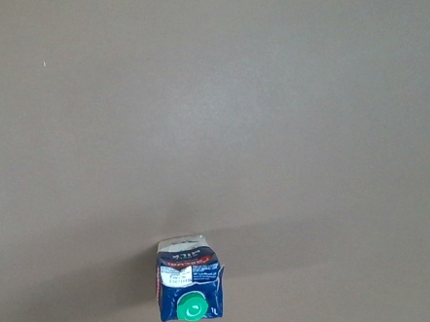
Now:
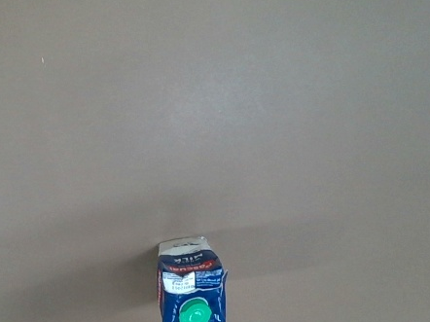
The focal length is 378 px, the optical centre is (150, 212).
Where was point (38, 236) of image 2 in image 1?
[40, 236]
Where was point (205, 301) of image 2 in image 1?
[202, 294]
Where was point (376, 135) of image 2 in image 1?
[371, 135]
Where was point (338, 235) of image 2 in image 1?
[335, 234]
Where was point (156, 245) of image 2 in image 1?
[155, 244]
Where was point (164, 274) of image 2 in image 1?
[162, 268]
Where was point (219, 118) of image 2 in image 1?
[216, 119]
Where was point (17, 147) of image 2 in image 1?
[20, 148]
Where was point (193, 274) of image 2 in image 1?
[189, 268]
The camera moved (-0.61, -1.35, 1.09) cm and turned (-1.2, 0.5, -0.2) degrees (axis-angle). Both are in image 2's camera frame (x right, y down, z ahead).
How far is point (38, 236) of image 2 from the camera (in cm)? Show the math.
Same point in image 1: (40, 236)
Lens distortion: small
Without the rotation = (40, 236) rotated by (1.2, -0.5, 0.2) degrees = (36, 228)
Disparity in y = 228 − 236 = -8 px, too small to triangulate
Depth ≈ 60.1 cm
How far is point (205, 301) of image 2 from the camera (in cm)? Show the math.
Same point in image 1: (202, 294)
Lens distortion: small
Without the rotation = (202, 294) rotated by (1.2, -0.5, 0.2) degrees = (198, 286)
Disparity in y = 286 − 301 = -15 px
Pixels from centre = 286 − 212 = 74 px
Depth = (focal length × move down − pixels from centre × move ahead) ÷ disparity = (378 × (-1.35) − 74 × 1.09) ÷ (-15) = (-510.3 − 80.66) ÷ (-15) = -590.96 ÷ (-15) = 39.4 cm
